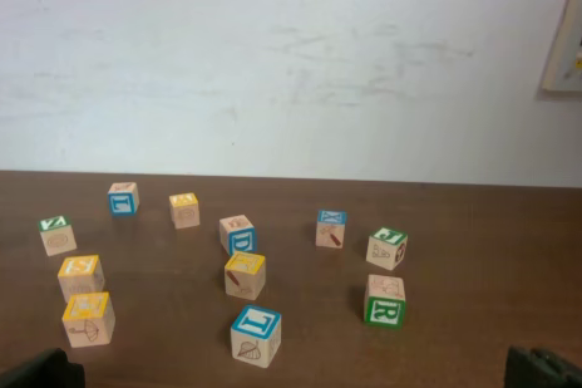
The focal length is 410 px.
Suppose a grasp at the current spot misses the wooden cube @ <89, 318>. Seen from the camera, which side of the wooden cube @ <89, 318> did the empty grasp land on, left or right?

right

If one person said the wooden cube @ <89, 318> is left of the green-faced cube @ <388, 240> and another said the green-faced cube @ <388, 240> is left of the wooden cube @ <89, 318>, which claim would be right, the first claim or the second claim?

the first claim

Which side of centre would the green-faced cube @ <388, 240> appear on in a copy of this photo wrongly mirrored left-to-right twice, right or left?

right

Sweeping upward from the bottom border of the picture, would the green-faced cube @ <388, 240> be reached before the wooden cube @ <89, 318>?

no

